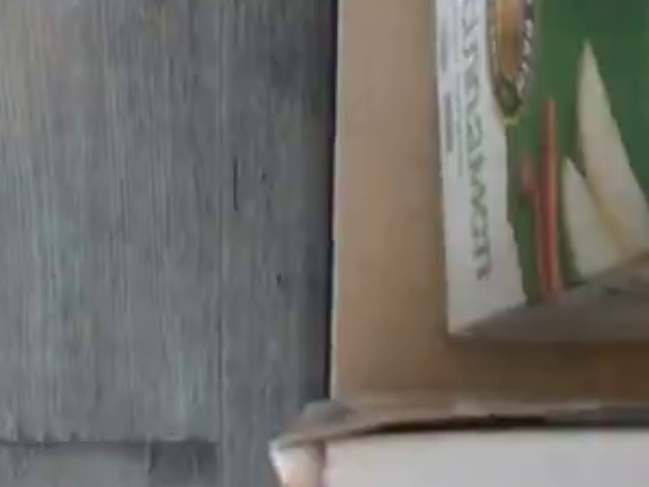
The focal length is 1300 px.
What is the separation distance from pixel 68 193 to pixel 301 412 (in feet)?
0.338

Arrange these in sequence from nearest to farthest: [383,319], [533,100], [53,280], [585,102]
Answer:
[585,102] → [533,100] → [383,319] → [53,280]

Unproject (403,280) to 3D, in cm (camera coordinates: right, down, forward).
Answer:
(2.1, 1.0, 34.8)

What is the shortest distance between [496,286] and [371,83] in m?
0.088

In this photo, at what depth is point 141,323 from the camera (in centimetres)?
41.7

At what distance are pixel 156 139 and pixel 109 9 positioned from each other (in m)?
0.046

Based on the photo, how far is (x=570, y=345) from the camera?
34.3 cm

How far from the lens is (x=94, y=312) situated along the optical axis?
0.416 m

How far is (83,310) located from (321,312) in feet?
0.251

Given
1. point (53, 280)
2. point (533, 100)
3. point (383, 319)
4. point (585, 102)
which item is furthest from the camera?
point (53, 280)

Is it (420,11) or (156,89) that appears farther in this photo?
(156,89)

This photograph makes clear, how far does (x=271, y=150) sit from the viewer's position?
43.2 cm

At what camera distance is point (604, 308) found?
26.3 centimetres

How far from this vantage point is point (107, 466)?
1.338 feet

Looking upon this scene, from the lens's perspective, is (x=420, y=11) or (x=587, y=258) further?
(x=420, y=11)

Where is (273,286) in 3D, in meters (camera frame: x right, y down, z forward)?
(-0.017, 0.014, 0.424)

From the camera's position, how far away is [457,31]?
0.321 metres

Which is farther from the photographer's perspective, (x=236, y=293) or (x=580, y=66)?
(x=236, y=293)

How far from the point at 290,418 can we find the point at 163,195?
84 mm

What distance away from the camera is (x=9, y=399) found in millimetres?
408

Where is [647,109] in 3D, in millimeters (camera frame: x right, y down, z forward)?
(50, -21, 205)

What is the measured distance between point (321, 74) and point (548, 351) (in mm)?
140

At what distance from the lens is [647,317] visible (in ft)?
0.905
